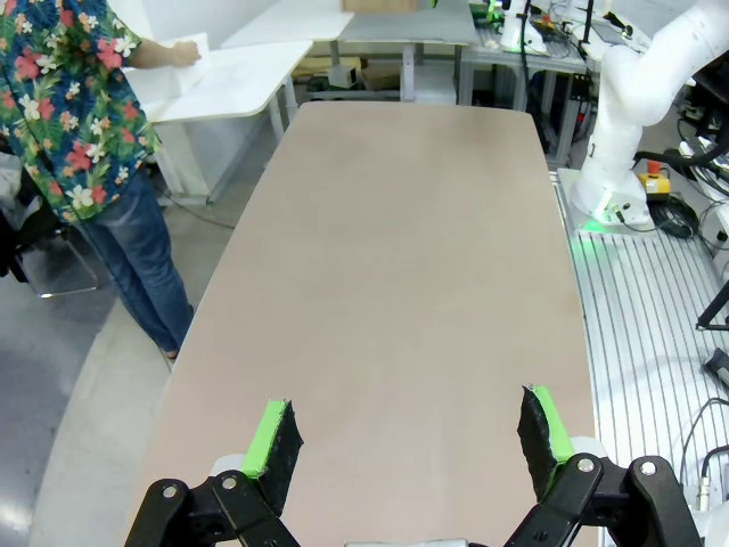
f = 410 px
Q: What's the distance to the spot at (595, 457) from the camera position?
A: 8.5 centimetres
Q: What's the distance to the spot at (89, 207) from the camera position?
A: 87.0 centimetres
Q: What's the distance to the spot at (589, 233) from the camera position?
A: 88.0 centimetres
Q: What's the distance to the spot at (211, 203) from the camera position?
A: 225.8 centimetres
